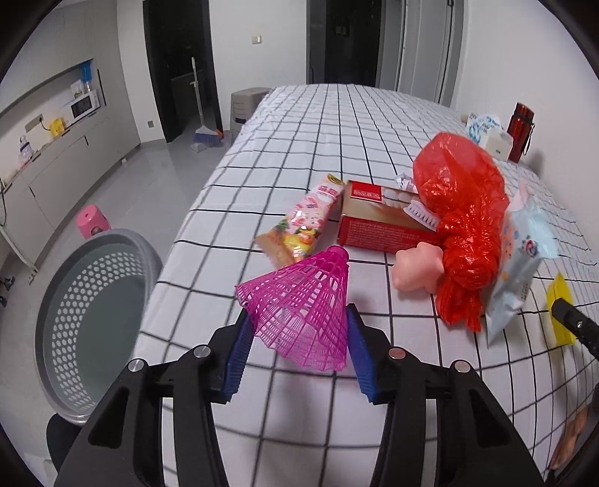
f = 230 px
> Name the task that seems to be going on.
clearing items off the table
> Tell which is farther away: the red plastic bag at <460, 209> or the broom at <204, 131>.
broom
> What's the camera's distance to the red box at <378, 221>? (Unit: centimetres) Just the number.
17.1
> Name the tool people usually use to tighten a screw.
a screwdriver
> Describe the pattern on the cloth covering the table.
dark grid lines on white
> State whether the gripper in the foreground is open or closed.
open
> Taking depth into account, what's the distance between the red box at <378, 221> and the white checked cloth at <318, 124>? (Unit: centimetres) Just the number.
32.5
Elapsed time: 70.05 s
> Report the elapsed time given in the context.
70.05 s
